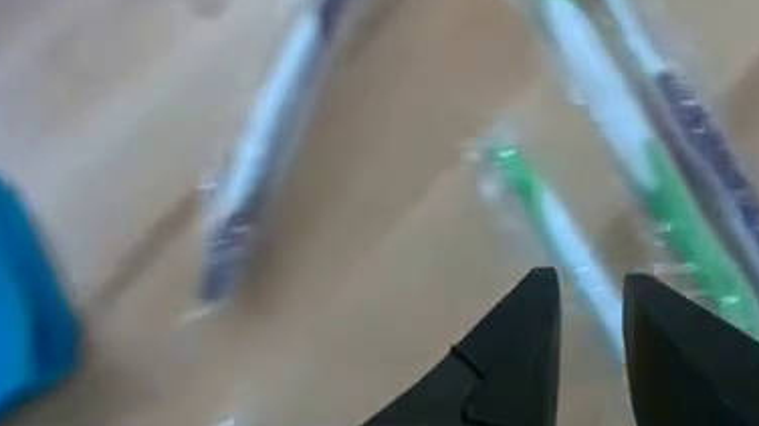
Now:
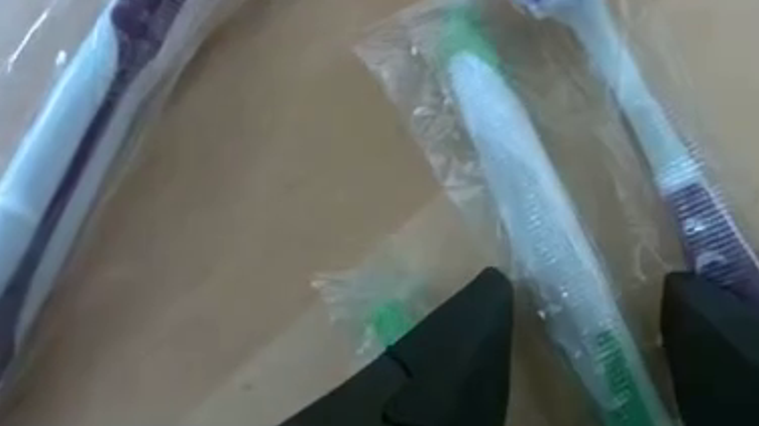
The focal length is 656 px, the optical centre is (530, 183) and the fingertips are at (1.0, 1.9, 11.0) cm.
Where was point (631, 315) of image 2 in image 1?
[660, 135]
